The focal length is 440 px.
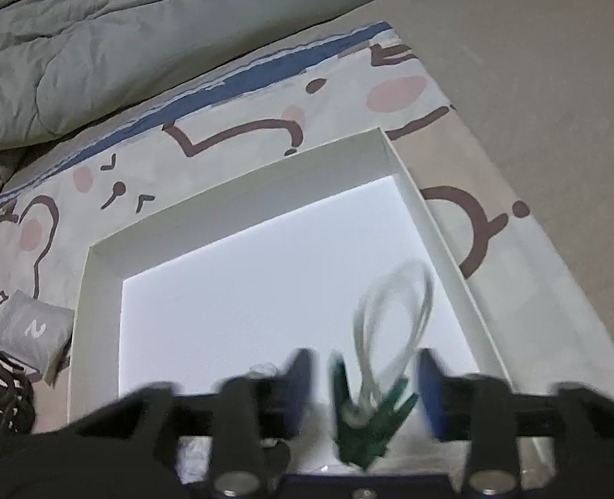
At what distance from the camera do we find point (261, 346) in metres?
0.295

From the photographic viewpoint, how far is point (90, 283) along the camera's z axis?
338 millimetres

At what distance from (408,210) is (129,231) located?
8.99 inches

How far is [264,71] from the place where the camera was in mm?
513

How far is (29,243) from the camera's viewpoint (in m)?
0.468

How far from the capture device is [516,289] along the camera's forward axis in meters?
0.239

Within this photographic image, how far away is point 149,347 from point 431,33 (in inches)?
18.53

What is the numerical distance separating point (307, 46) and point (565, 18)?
0.343 metres

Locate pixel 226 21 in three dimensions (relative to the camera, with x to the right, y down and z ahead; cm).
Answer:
(-12.8, -33.1, 57.2)

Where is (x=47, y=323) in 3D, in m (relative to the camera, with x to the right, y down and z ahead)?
(-0.252, 0.070, 0.363)

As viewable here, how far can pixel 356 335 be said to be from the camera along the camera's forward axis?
0.906ft

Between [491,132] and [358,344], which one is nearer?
[358,344]

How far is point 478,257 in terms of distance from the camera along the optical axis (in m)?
0.265

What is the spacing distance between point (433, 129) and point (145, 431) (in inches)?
12.95

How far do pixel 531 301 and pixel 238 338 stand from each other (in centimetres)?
19.7

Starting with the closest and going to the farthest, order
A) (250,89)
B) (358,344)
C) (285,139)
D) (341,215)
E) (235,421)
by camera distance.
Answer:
(235,421)
(358,344)
(341,215)
(285,139)
(250,89)

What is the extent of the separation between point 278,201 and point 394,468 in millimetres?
224

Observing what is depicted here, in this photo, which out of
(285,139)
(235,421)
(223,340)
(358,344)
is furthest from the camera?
(285,139)

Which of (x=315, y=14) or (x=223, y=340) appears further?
(x=315, y=14)

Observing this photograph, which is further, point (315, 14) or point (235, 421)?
point (315, 14)

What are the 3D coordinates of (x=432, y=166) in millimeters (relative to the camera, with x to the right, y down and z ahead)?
(96, -65, 322)

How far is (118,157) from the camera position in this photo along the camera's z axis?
475mm

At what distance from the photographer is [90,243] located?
0.433 m
